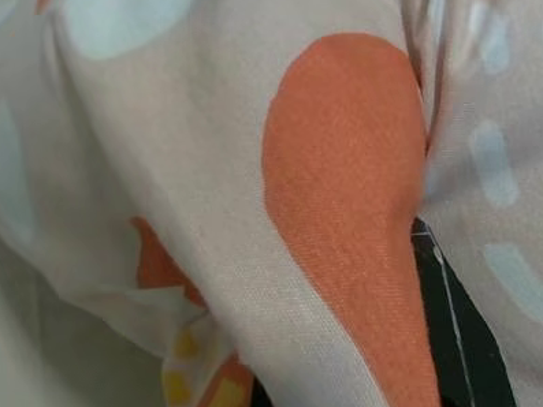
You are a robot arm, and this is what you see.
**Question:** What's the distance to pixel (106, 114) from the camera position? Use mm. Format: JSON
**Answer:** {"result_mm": 83}

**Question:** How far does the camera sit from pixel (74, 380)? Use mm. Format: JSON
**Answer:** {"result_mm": 318}

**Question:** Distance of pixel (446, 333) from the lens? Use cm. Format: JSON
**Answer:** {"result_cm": 7.5}

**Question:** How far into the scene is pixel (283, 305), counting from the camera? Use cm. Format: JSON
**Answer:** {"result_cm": 6.4}

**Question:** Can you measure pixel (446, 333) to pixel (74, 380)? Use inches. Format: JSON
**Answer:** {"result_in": 11.2}

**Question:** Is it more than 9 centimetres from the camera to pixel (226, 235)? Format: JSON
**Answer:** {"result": false}

